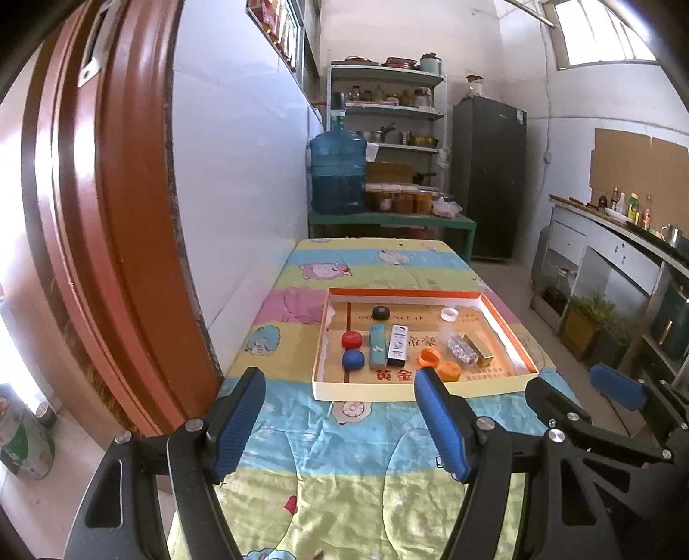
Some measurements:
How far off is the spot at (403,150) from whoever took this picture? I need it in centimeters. approximately 207.0 cm
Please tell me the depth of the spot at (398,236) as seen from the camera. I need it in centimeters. approximately 188.7 cm
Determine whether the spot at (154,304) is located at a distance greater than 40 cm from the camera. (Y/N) N
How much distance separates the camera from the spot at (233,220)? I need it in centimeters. approximately 35.2 cm
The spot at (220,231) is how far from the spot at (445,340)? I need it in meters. approximately 0.360 m
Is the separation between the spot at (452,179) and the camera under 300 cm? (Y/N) Y
